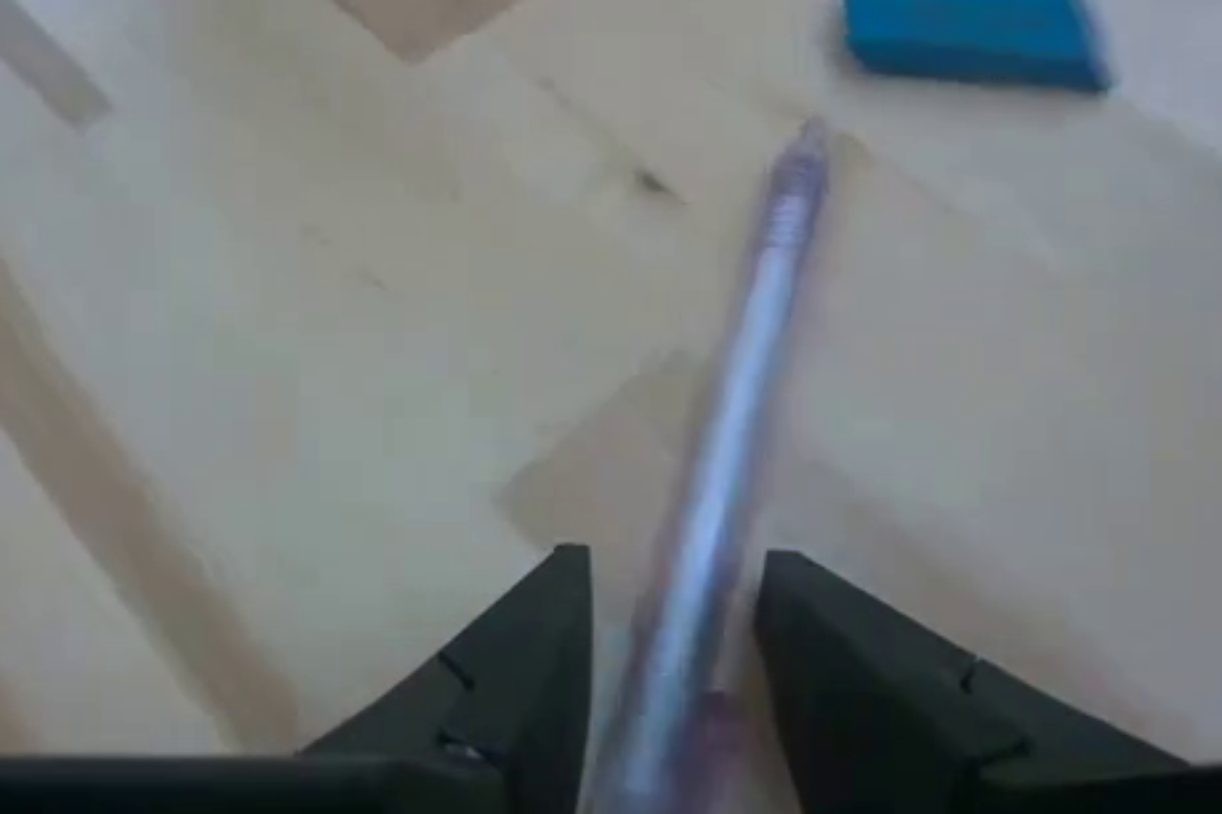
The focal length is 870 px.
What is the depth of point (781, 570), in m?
0.101
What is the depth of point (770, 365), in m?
0.119
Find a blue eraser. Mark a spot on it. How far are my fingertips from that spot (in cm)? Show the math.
Where the fingertips would meet: pixel (683, 581), depth ~ 10.9 cm
Blue eraser: pixel (943, 27), depth ~ 14.4 cm
Forward = object depth - fingertip depth = 14.4 - 10.9 = 3.5 cm
Right of the fingertips ~ 4.7 cm
Down from the fingertips ~ -8.7 cm
Straight-line distance = sqrt(forward**2 + right**2 + down**2) = sqrt(3.5**2 + 4.7**2 + (-8.7)**2) = 10.5 cm
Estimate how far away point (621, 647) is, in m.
0.102
